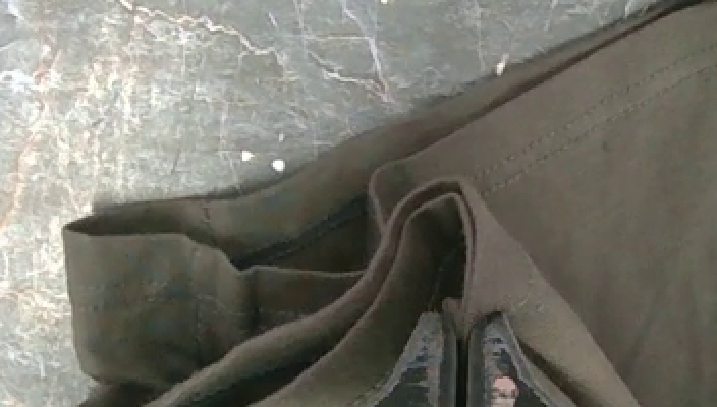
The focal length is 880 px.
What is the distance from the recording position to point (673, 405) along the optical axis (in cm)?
21.8

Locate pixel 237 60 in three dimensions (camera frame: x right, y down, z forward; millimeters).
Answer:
(-26, -32, 201)

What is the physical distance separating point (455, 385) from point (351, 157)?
0.10 m

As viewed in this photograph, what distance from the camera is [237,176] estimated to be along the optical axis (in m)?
0.21

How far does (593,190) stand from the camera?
0.21 m

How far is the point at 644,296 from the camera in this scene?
213 mm

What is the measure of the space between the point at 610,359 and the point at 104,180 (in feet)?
0.42

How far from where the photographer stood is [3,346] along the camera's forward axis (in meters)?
0.21

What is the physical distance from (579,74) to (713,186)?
4.5cm

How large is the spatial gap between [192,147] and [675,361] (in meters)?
0.13

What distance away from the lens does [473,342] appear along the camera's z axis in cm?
12.9

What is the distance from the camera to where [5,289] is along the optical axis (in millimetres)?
208

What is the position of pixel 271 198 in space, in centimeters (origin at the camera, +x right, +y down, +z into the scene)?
(-1.9, -0.1, 20.4)

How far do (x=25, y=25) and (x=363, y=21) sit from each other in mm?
71

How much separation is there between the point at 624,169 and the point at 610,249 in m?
0.02

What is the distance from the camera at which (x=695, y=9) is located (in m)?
0.20

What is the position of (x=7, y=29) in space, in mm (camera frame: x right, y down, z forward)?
(-73, -37, 198)

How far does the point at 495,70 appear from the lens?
203mm
